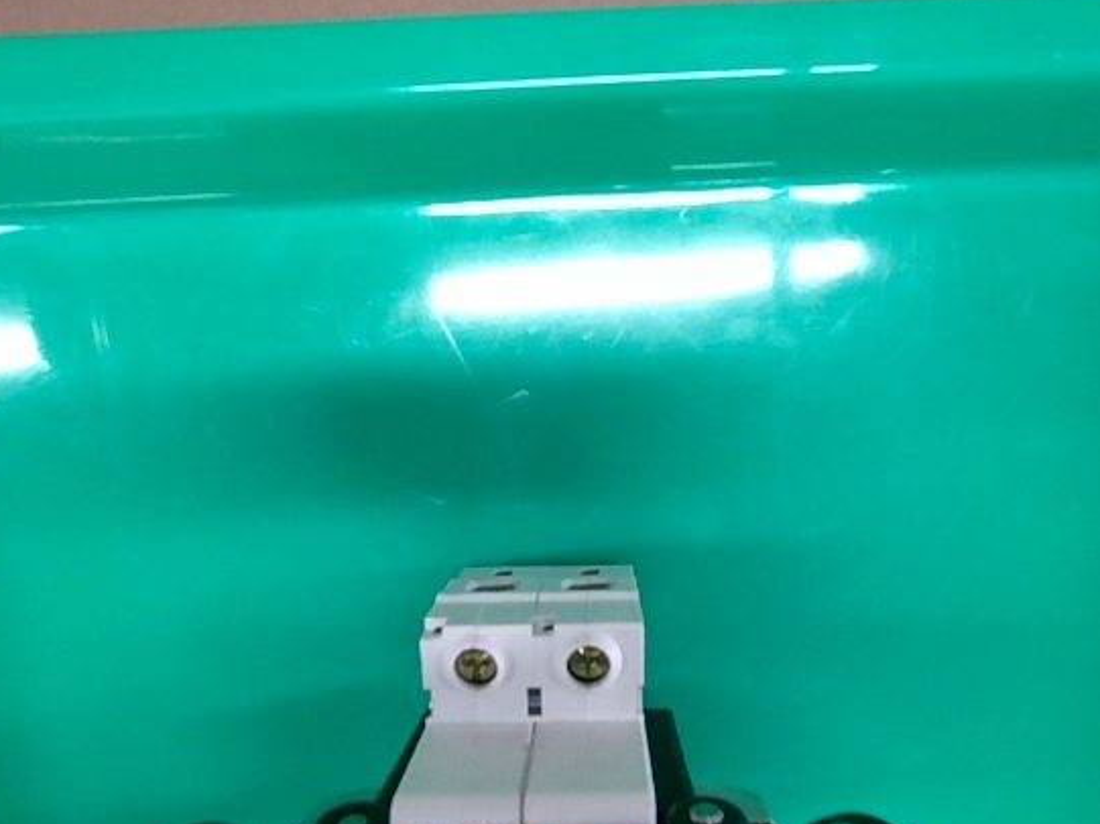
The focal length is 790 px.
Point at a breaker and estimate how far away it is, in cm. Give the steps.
Pixel: (523, 812)
Edge pixels: (411, 757), (647, 757)
Size in pixels = 647 - 411 = 236 px
Physical size ≈ 3.6 cm
Distance = focal length · physical size / size in pixels = 790 · 3.6 / 236 = 12.1 cm
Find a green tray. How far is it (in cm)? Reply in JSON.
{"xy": [818, 314], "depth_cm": 16.7}
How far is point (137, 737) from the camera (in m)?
0.176
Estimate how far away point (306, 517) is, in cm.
17.0
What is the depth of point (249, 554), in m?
0.170
